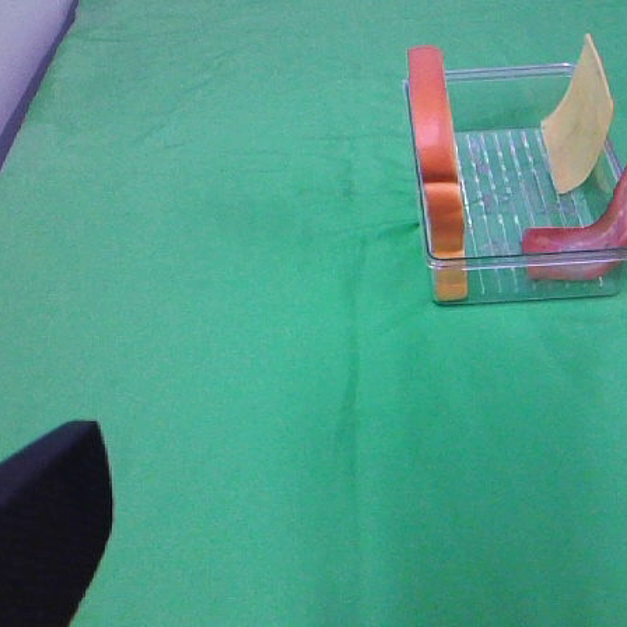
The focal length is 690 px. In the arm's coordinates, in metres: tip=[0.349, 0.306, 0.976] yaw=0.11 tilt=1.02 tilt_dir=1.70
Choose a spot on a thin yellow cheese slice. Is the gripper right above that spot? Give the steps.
Thin yellow cheese slice: at (578, 111)
Where the gripper would land: below the image
Offset right in the image ≈ 0.140 m
Offset up in the image ≈ 0.348 m
Image right, in the arm's axes = (cos(yaw), sin(yaw)) = (cos(0.11), sin(0.11)) = (0.994, 0.110)
Image up, in the arm's axes = (-sin(yaw), cos(yaw)) = (-0.110, 0.994)
Move = offset right · image right + offset up · image up = 0.140 · (0.994, 0.110) + 0.348 · (-0.110, 0.994) = (0.101, 0.361) m
Target = tip + move = (0.349, 0.306) + (0.101, 0.361) = (0.450, 0.667) m
Distance to move = √(0.101² + 0.361²) = 0.375 m
Lined up (within 0.02 m)? 0.375 ≥ 0.02, so no
